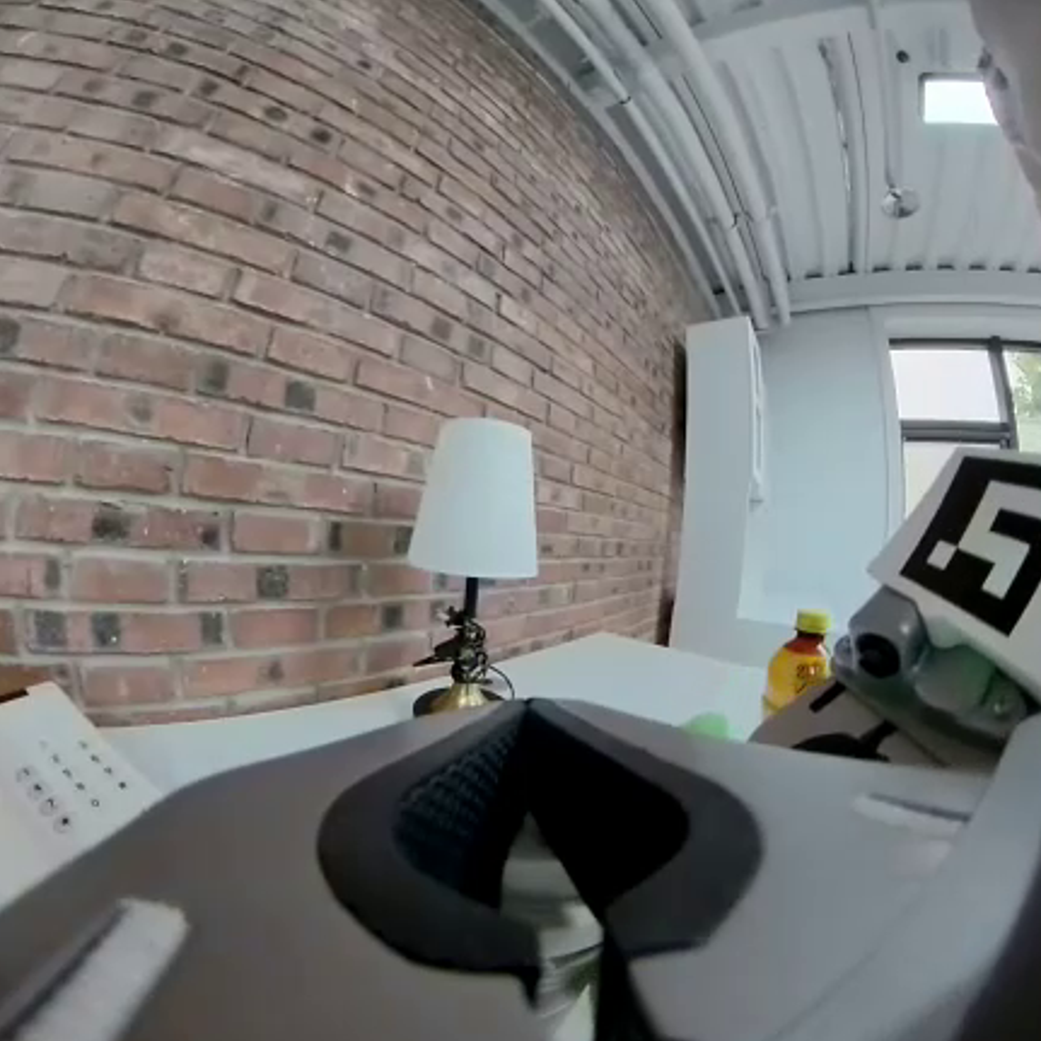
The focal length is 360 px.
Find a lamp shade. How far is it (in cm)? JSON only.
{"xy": [474, 530], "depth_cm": 38.2}
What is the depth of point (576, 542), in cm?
92.0
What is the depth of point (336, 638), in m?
0.462
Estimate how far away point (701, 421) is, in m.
1.373
